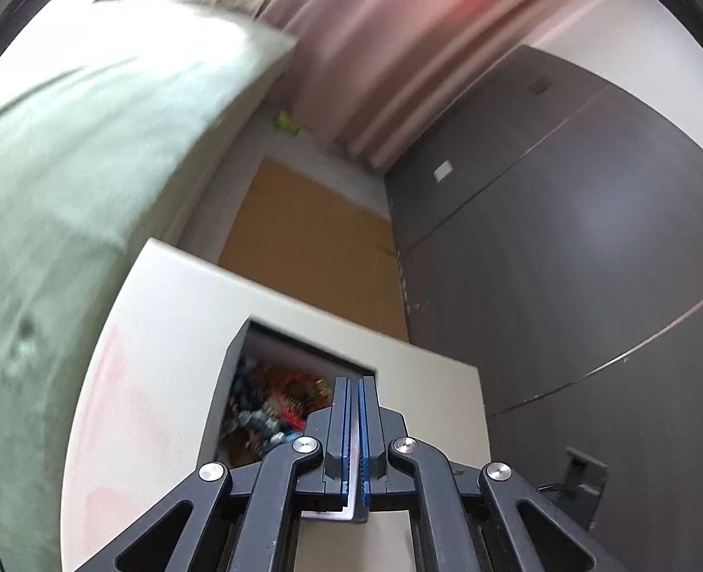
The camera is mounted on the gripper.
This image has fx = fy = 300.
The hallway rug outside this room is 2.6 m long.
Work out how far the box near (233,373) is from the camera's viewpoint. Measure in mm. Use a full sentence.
The camera sees the box near (233,373) at a depth of 158 mm.

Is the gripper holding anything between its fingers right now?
No, its fingers are closed together with nothing visibly held between them.

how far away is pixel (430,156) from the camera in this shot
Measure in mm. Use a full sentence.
The camera's distance to pixel (430,156) comes out to 1378 mm.

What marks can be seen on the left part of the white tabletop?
There are faint pinkish smudges on the white surface.

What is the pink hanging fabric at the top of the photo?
A curtain

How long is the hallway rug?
2.6 m

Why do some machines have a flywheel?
A flywheel stores rotational energy and helps keep the machine's speed steady.

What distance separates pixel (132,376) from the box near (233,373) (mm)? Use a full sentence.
The Euclidean distance from pixel (132,376) to the box near (233,373) measures 85 mm.

